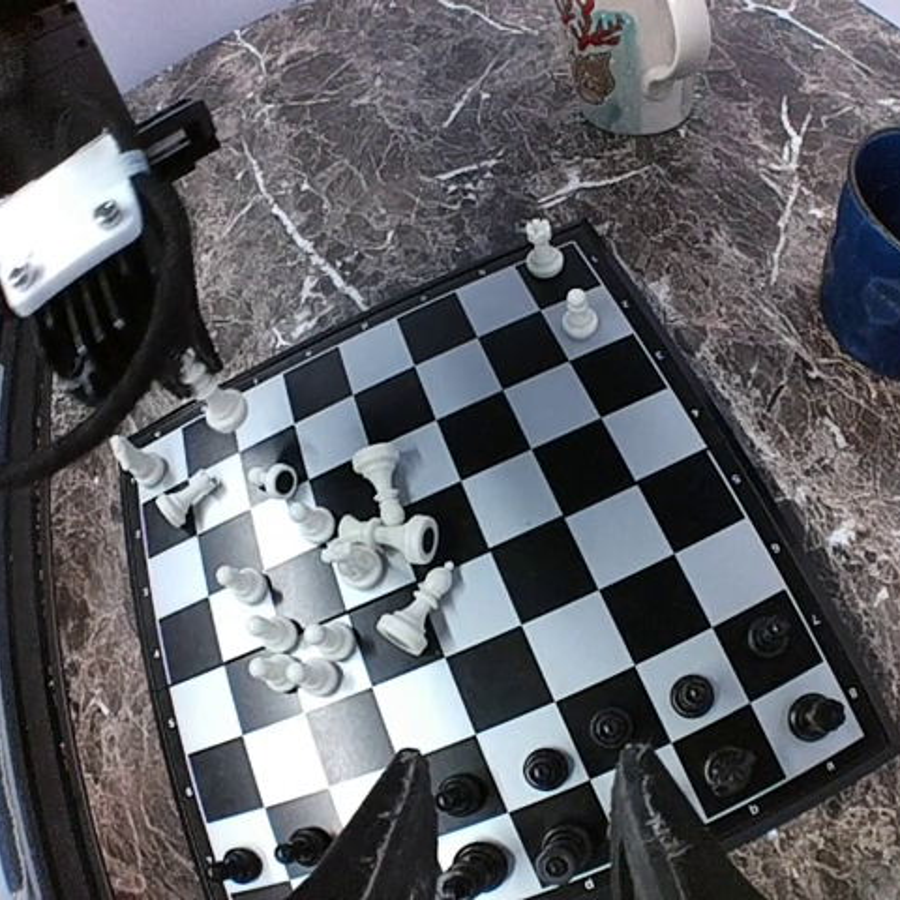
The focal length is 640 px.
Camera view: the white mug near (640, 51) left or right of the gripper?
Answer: I'm going with right.
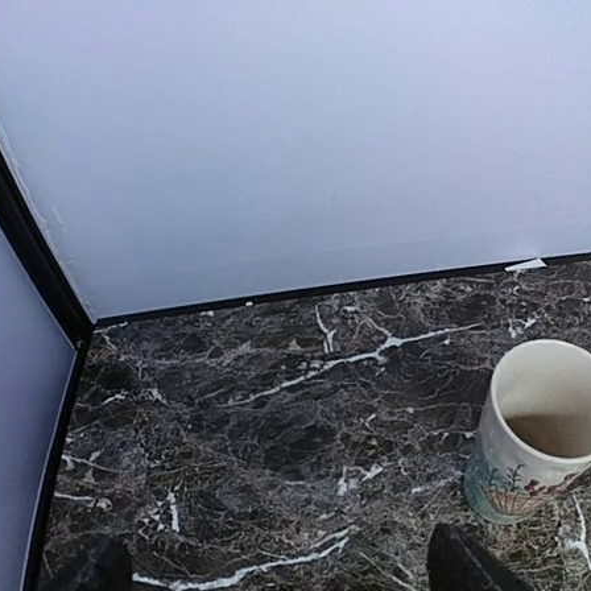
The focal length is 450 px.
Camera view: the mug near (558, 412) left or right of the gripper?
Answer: I'm going with right.
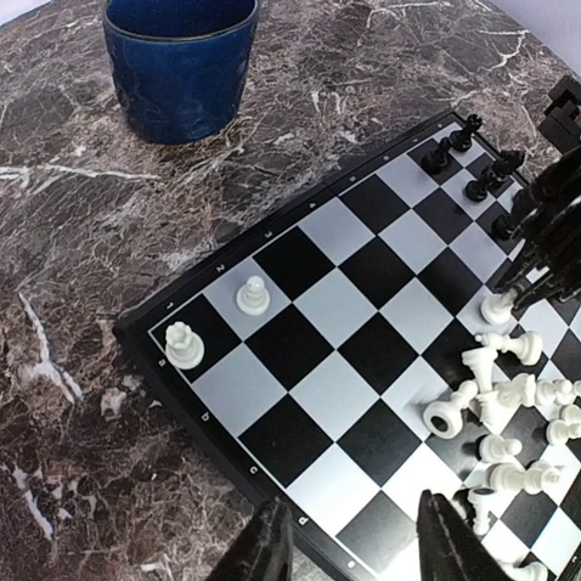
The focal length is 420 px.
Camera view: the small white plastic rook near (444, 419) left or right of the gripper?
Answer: I'm going with right.
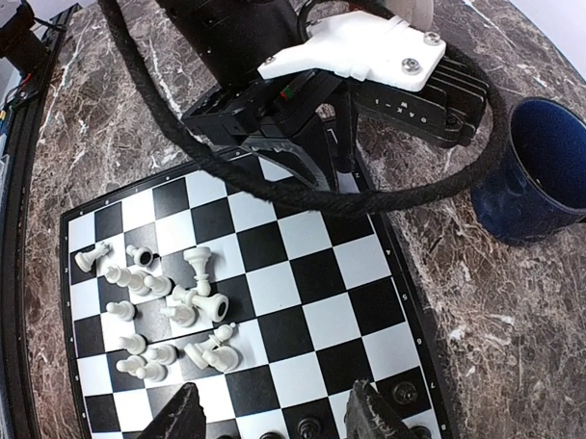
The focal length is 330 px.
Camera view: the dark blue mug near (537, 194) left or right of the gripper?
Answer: I'm going with right.
